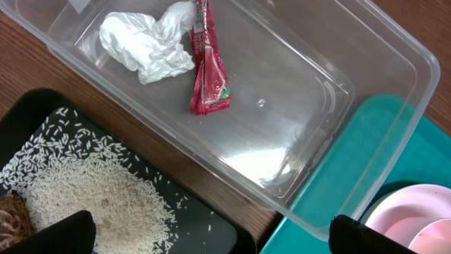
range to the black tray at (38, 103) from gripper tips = 9 in
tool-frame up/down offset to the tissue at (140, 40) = 2 in up
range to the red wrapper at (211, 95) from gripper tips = 7 in
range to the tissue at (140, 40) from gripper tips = 7 in
